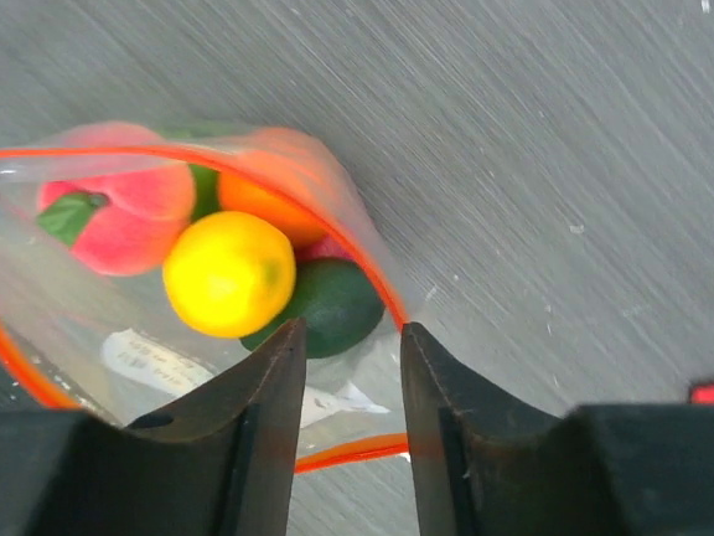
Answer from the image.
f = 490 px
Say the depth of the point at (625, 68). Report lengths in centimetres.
40.2 cm.
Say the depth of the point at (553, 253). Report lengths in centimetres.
41.8 cm.
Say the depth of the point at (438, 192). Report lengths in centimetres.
40.6 cm.
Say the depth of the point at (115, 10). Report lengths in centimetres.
37.4 cm.
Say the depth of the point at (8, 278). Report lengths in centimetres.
39.4 cm.
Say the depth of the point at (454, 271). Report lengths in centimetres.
41.5 cm.
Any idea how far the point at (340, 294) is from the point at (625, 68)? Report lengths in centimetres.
32.7 cm.
